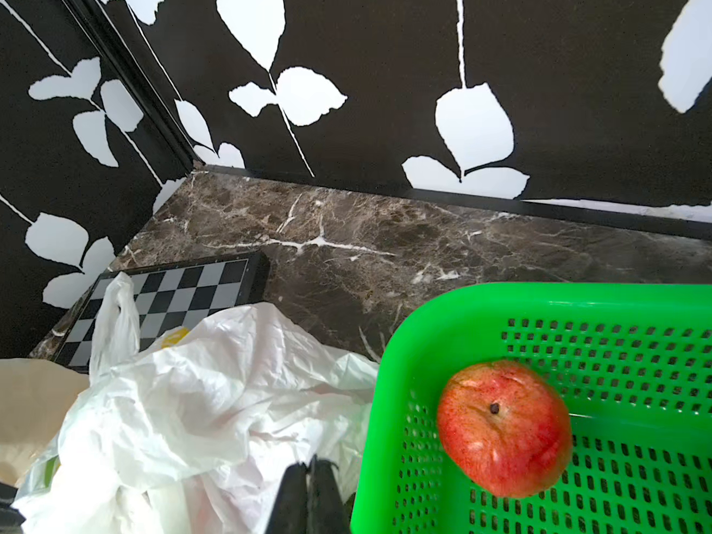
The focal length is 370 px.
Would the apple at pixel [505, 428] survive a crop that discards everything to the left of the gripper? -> yes
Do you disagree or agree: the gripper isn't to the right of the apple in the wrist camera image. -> agree
